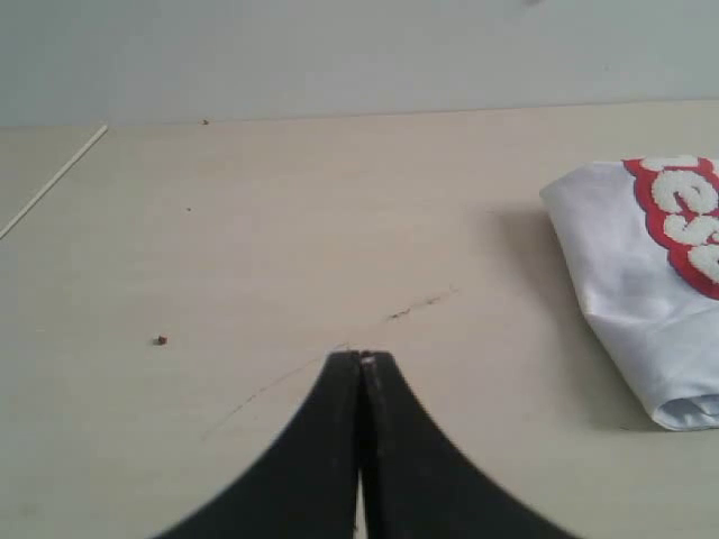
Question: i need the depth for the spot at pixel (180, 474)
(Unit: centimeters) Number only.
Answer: 30

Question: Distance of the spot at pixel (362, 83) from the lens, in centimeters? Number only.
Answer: 64

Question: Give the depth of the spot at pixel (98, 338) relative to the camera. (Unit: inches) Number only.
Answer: 15

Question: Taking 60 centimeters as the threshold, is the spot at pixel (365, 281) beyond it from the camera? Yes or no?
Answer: No.

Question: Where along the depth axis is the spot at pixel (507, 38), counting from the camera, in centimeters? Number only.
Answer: 61

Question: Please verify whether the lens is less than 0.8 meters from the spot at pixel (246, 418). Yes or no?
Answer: Yes.

